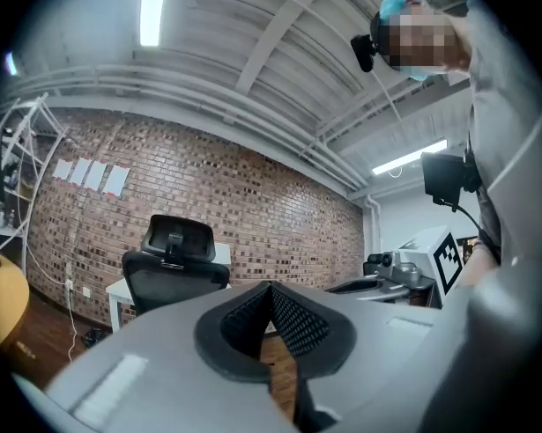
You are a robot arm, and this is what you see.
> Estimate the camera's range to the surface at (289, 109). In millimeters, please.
1486 mm.
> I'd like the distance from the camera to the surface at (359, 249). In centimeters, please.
256.0 cm.
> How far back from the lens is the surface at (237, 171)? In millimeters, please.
1453 mm.
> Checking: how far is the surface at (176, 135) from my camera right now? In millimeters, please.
1142 mm.
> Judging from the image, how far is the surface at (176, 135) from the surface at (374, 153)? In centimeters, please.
300.7 cm.
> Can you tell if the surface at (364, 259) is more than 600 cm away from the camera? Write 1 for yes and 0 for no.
0
